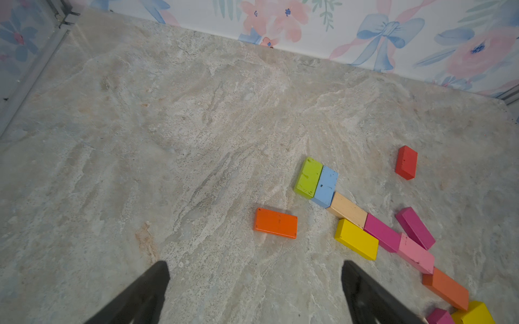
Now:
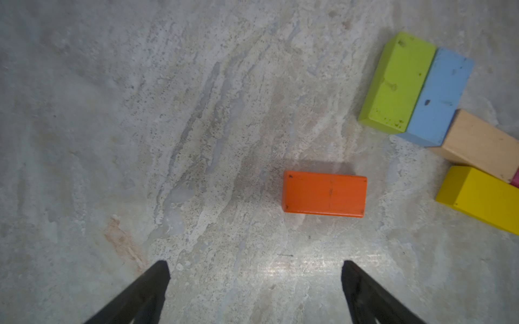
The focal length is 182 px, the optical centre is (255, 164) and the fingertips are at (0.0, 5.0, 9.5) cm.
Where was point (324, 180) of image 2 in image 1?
[276, 214]
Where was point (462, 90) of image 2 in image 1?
[336, 184]
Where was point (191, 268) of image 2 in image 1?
[189, 266]
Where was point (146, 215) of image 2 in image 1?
[169, 224]
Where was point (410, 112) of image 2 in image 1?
[315, 188]
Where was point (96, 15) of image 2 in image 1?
[175, 122]
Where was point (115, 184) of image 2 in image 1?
[155, 201]
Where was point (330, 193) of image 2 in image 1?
[279, 222]
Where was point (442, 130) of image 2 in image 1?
[329, 199]
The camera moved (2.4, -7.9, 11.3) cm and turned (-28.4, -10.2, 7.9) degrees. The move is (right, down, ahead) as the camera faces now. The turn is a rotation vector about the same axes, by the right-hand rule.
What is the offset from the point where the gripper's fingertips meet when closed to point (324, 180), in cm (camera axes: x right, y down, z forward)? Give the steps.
Match in image 1: (276, 214)
Lens distortion: small
Corrected for the turn = (276, 214) rotated by (28.4, 10.2, -7.9) degrees = (311, 116)
Shift in y = 116 - 180 = -64 px
Pixels from centre = 116 - 164 = -48 px
Depth = (focal length × move down - pixels from centre × move ahead) / shift = (182 × (-7.9) - (-48) × 11.3) / (-64) = (-1437.8 - (-542.4)) / (-64) = -895.4 / (-64) = 14.0 cm
Right of the camera = (x - centre x) × depth / focal length = (324 - 255) × 14.0 / 182 = 5.3 cm
Down from the camera = (y - centre y) × depth / focal length = (180 - 164) × 14.0 / 182 = 1.2 cm
From the fingertips = (right, down, depth) - fingertips = (5.3, 1.2, 14.0) - (0.0, 5.0, 9.5) = (5.3, -3.8, 4.5) cm
Would the fingertips close on that exact spot? no
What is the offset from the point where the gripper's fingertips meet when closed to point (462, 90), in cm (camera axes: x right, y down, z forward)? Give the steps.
Match in image 1: (336, 184)
Lens distortion: small
Corrected for the turn = (336, 184) rotated by (28.4, 10.2, -7.9) degrees = (385, 70)
Shift in x = 385 - 462 = -77 px
Pixels from centre = 385 - 255 = 130 px
Depth = (focal length × move right - pixels from centre × move ahead) / shift = (182 × 2.4 - 130 × 11.3) / (-77) = (436.8 - 1469) / (-77) = -1032.2 / (-77) = 13.4 cm
Right of the camera ≈ 15.3 cm
Down from the camera ≈ -5.2 cm
From the fingertips = (right, down, depth) - fingertips = (15.3, -5.2, 13.4) - (0.0, 5.0, 9.5) = (15.3, -10.2, 3.9) cm
Would the fingertips close on that exact spot? no
